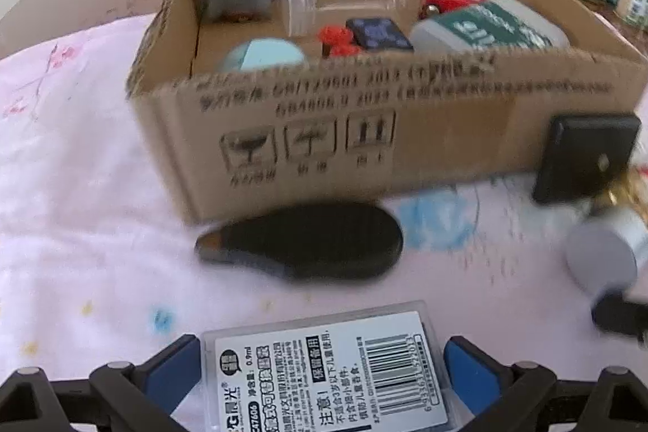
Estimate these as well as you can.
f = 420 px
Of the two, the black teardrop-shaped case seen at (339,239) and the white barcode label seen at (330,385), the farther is the black teardrop-shaped case.
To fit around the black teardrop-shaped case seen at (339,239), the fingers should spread 3 centimetres.
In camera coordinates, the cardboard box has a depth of 15 centimetres.
